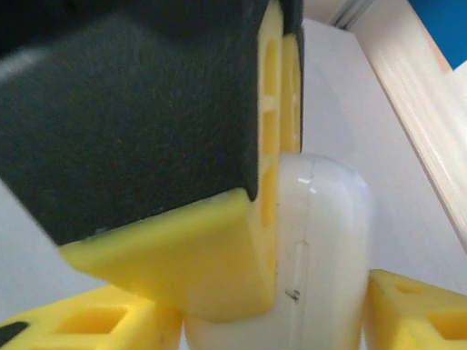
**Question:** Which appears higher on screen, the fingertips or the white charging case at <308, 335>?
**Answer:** the fingertips

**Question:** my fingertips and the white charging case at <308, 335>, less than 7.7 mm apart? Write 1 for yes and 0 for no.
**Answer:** 0

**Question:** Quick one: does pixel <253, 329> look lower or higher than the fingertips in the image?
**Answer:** lower

